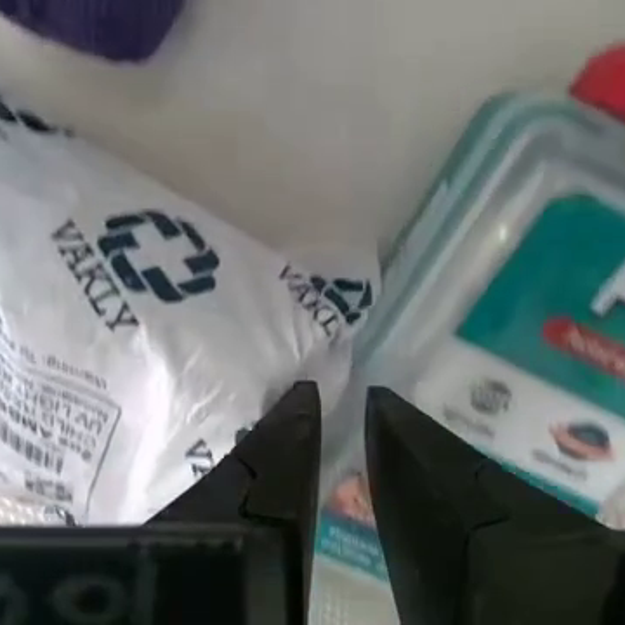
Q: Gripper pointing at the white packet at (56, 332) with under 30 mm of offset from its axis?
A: No
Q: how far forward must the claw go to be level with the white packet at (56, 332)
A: 10 mm
